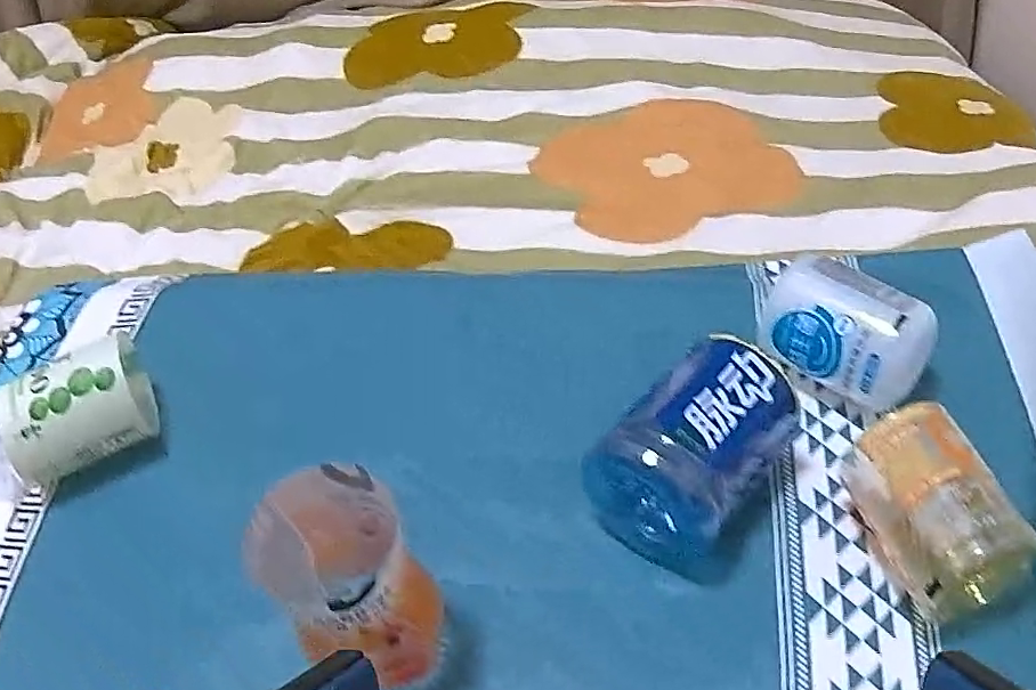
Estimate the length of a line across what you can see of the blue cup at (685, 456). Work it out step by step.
Actual size ~ 10.3 cm
Edge pixels: (627, 546), (756, 349)
Apparent size = sqrt((756 - 627)**2 + (546 - 349)**2) = 235 px
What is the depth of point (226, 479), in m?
0.405
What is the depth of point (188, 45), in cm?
112.2
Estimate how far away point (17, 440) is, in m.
0.358
